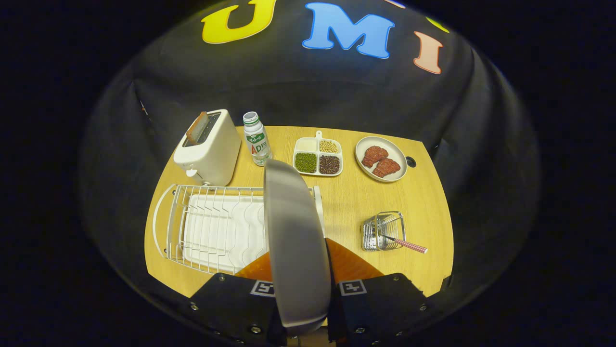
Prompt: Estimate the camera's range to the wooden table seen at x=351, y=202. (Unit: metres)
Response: 0.441 metres

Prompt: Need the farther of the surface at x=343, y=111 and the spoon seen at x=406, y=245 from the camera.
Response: the surface at x=343, y=111

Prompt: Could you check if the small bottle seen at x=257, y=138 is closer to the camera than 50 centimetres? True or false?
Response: true

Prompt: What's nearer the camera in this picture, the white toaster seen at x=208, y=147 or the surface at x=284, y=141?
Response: the white toaster seen at x=208, y=147

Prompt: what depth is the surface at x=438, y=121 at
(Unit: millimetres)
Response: 643 millimetres

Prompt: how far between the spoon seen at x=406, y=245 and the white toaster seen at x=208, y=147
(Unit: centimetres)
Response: 50.9 centimetres

